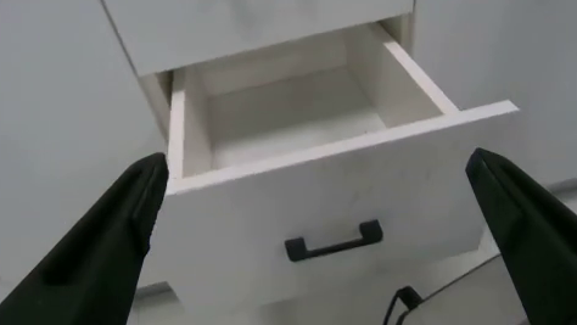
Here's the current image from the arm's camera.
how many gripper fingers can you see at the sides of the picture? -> two fingers
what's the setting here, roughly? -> in front of white drawers
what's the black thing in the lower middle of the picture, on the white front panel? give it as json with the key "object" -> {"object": "handle"}
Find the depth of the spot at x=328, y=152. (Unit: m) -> 0.340 meters
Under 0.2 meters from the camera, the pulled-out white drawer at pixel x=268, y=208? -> nope
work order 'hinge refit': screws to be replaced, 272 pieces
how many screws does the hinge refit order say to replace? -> the order says to replace 272 screws.
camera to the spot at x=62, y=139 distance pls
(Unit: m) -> 0.552 meters
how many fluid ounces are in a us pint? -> there are 16 us fluid ounces in a us pint.
